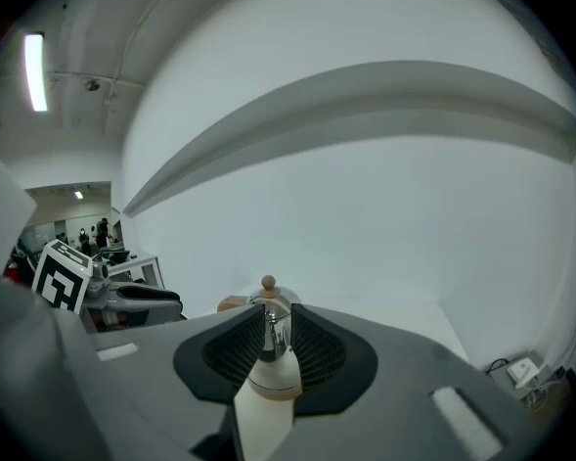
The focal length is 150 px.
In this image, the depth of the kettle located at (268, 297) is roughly 22.6 cm.
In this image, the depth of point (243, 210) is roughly 65.7 cm.
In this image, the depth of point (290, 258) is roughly 59.0 cm.
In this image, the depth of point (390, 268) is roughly 43.4 cm.
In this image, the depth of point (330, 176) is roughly 47.6 cm.
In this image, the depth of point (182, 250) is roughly 98.8 cm.
